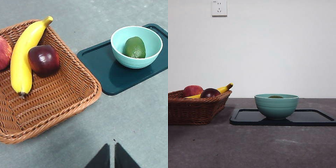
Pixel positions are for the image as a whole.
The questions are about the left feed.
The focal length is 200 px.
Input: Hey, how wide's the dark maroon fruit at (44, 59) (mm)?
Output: ~63 millimeters
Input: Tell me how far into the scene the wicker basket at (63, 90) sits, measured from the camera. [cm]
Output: ~43.0 centimeters
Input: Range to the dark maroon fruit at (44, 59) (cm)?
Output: ~40.5 centimeters
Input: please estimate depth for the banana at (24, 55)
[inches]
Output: ~16.7 inches
